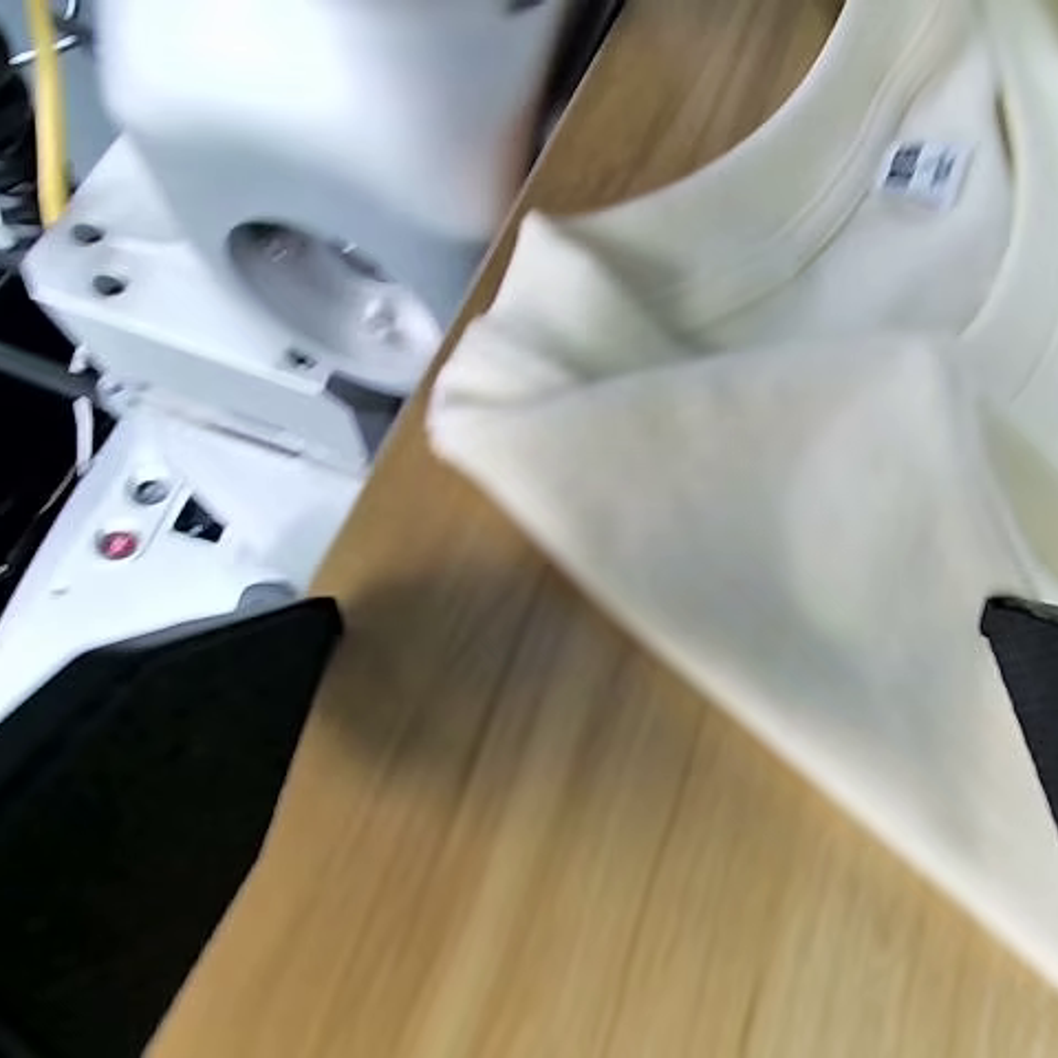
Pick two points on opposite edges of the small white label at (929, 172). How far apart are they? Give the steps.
Actual size ≈ 1.8 cm
Edges: (886, 159), (962, 182)
Apparent size = sqrt((962 - 886)^2 + (182 - 159)^2) = 79 px
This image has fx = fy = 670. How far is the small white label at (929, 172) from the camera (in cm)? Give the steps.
Depth = focal length * actual size / apparent size = 670 * 1.8 / 79 = 15.3 cm
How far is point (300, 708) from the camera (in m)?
0.087
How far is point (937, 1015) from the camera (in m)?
0.099
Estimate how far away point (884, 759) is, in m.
0.109
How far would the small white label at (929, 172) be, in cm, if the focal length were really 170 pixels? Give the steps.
Depth = focal length * actual size / apparent size = 170 * 1.8 / 79 = 3.9 cm
